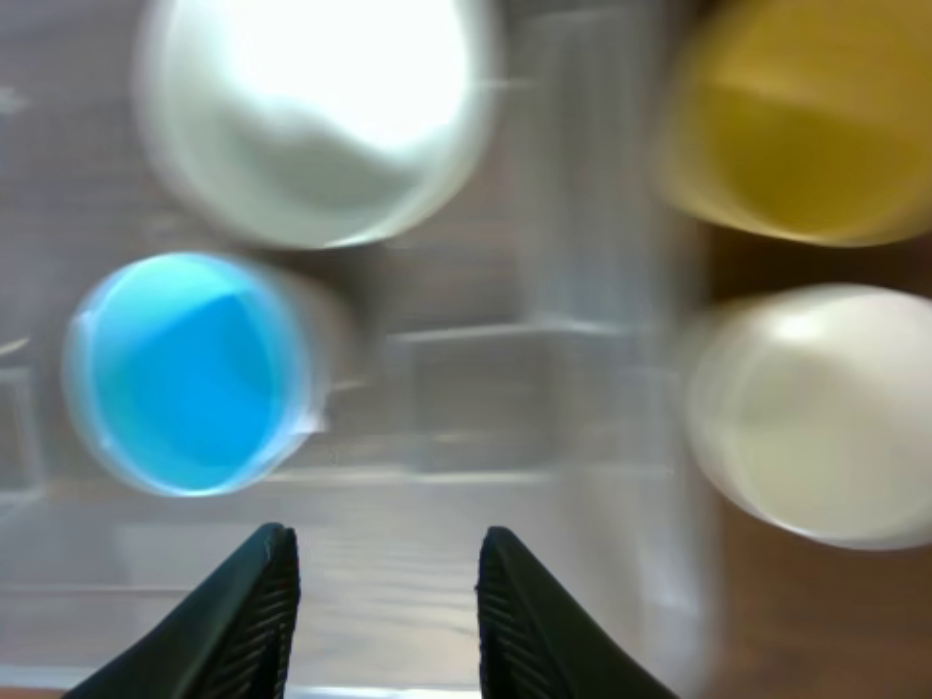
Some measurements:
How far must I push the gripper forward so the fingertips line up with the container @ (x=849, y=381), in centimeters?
10.3 cm or so.
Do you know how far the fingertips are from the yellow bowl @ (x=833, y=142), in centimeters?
I estimate 20.4 cm.
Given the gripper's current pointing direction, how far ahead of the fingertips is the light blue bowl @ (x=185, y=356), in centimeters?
That'd be 12.5 cm.
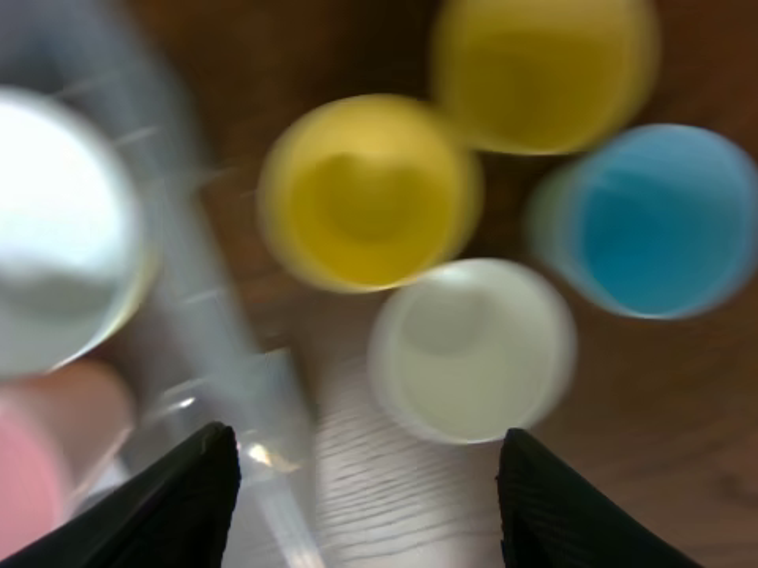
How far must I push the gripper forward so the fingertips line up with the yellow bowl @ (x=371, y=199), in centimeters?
18.3 cm or so.
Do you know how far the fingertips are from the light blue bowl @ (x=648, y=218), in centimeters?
I estimate 20.0 cm.
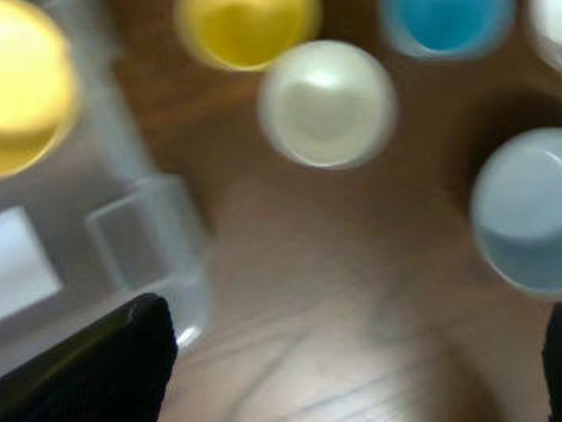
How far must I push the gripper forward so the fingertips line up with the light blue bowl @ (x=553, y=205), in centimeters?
29.4 cm or so.
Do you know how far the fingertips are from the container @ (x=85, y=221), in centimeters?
I estimate 35.9 cm.
